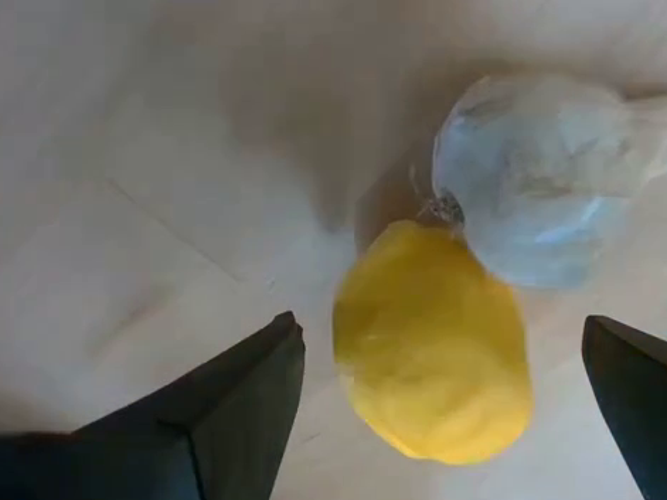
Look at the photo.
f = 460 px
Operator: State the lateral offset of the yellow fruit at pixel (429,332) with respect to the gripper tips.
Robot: 0.2 in to the left
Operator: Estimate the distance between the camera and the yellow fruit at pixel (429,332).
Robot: 3.9 in
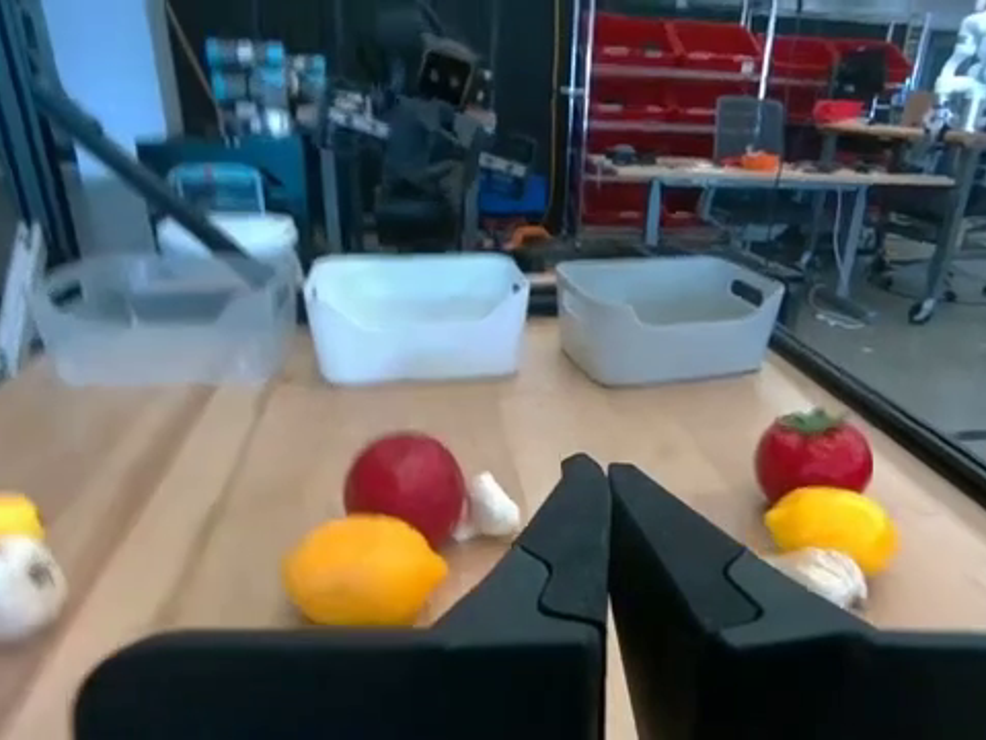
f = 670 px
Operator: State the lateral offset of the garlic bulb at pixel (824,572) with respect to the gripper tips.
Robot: 4.8 in to the right
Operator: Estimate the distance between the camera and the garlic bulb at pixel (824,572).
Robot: 12.5 in
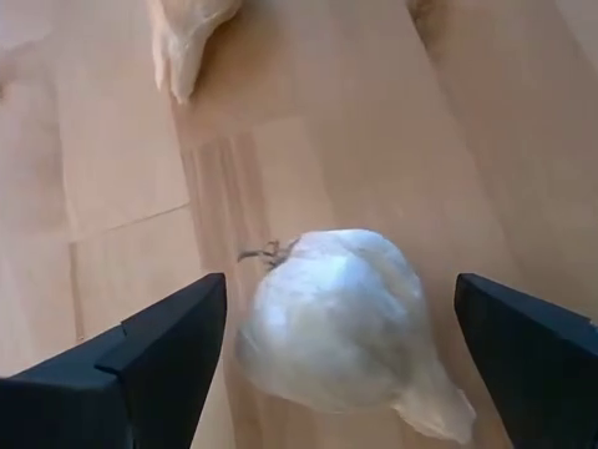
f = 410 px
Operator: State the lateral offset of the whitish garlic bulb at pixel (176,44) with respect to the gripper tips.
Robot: 2.2 in to the left
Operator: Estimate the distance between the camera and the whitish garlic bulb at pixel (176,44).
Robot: 5.6 in
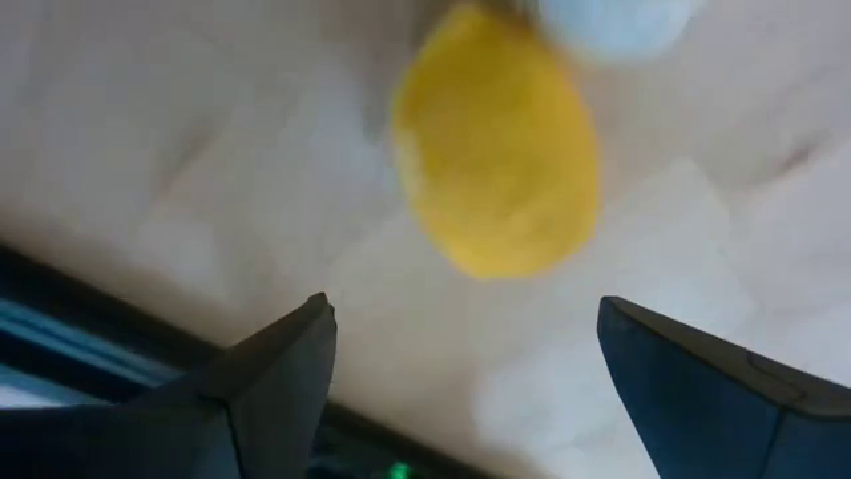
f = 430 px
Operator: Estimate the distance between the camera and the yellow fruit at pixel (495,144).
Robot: 3.4 in
